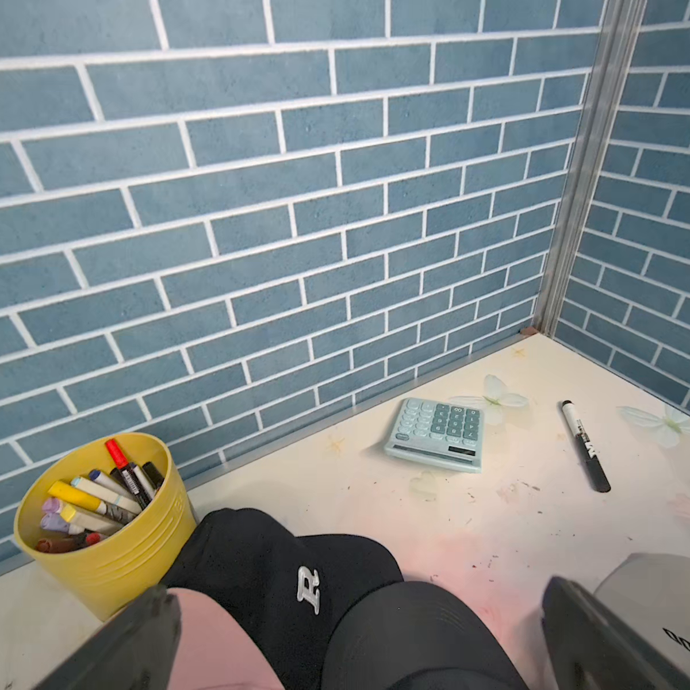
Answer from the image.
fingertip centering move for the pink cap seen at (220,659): 9.7 centimeters left / 20.3 centimeters down
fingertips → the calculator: 44.2 centimeters
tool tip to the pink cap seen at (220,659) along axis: 9.4 centimeters
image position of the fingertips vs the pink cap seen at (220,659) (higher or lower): higher
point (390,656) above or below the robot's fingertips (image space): below
